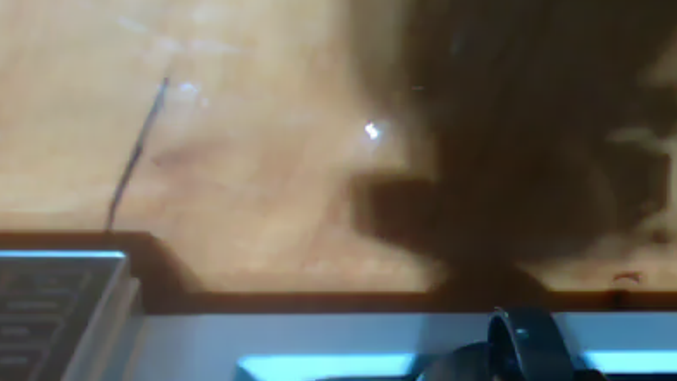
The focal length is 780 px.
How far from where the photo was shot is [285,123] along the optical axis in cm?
32.2

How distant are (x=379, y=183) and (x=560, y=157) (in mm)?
81

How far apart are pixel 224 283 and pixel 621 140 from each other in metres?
0.186

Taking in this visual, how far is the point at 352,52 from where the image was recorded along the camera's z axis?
12.27 inches

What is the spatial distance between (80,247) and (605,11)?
23.8 cm

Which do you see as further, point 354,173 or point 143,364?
point 354,173

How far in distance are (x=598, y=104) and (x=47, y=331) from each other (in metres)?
0.230

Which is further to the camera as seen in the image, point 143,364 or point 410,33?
point 410,33

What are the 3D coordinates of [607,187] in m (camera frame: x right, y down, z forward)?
(0.122, -0.002, 0.344)

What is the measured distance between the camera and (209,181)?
0.329 metres

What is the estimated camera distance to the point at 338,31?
0.308 metres

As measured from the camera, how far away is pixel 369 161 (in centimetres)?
33.1

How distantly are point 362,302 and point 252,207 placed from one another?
0.069 m

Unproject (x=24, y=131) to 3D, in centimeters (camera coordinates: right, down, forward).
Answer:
(-12.0, -2.2, 31.6)

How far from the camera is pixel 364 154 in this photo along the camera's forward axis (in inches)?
12.97

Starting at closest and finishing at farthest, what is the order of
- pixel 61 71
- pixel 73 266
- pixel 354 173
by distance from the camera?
pixel 73 266
pixel 61 71
pixel 354 173

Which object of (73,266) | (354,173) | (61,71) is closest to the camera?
(73,266)

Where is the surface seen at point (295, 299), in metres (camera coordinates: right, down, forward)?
(-0.019, 0.049, 0.356)

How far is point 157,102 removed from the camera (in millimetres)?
315

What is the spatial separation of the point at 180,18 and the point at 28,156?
82 mm

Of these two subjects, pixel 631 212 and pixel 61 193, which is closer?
pixel 61 193

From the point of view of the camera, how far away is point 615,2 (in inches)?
12.19

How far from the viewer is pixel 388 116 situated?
32.3 centimetres
